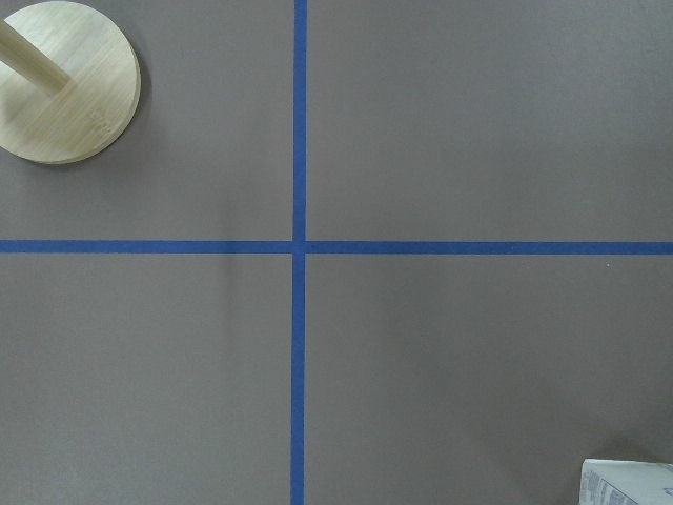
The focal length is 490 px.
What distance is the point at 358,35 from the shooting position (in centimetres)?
39.5

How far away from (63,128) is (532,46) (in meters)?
0.376

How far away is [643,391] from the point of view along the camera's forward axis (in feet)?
1.249

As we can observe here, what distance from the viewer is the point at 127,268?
1.251 feet

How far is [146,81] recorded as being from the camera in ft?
1.282

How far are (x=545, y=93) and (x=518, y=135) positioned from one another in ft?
0.135

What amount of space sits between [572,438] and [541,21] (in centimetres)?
33.3

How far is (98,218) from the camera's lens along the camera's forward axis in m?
0.384

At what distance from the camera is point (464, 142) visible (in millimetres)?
391

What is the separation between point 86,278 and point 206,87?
0.581 feet

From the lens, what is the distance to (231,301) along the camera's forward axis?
381 mm

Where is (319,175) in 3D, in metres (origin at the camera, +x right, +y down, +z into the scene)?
(-0.014, -0.064, 0.388)

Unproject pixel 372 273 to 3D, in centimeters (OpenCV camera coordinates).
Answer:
(2.8, 1.4, 38.4)

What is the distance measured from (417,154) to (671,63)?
0.731 feet

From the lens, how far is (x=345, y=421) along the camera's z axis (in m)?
0.376

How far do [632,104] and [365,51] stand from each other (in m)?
0.221

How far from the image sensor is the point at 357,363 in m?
0.379

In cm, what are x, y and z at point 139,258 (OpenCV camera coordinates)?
(-15.4, 0.2, 38.2)
